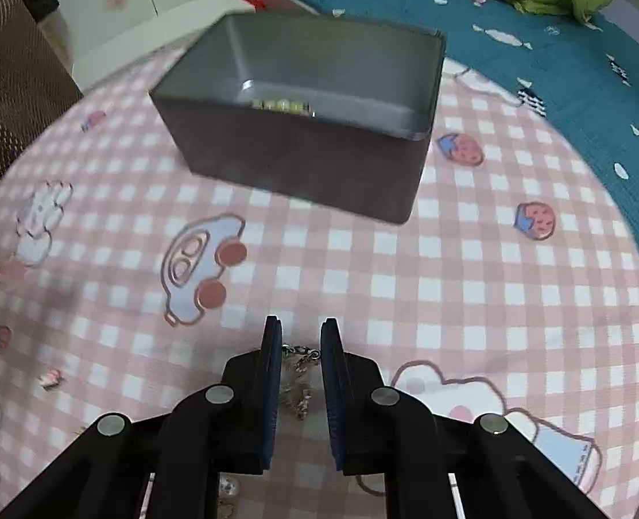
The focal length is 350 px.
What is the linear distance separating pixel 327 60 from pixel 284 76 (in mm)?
39

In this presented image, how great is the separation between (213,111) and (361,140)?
71 millimetres

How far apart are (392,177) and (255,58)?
0.480 feet

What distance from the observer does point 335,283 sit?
177 millimetres

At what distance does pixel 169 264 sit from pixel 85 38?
127.0 centimetres

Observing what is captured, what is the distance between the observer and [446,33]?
0.71m

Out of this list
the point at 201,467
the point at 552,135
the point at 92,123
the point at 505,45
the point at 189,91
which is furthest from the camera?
the point at 505,45

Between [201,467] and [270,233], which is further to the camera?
[270,233]

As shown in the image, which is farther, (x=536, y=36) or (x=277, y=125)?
(x=536, y=36)

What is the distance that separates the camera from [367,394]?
84mm

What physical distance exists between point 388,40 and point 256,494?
250mm

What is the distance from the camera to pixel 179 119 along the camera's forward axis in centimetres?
16.5

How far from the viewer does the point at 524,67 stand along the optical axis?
65.6 cm

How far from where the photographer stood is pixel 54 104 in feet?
1.98

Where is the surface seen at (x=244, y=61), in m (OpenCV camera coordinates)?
(-0.053, -0.143, 0.223)

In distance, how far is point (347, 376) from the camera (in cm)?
9.1

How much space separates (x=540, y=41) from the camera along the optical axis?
0.71 meters

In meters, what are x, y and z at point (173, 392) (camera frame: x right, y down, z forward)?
(-0.072, 0.067, 0.158)

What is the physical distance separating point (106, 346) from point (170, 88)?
0.15 meters

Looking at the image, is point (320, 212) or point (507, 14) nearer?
point (320, 212)

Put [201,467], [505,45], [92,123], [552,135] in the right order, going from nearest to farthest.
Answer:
1. [201,467]
2. [552,135]
3. [92,123]
4. [505,45]

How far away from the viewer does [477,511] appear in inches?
2.17

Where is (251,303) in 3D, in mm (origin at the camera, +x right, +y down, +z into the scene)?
(-34, 22, 176)
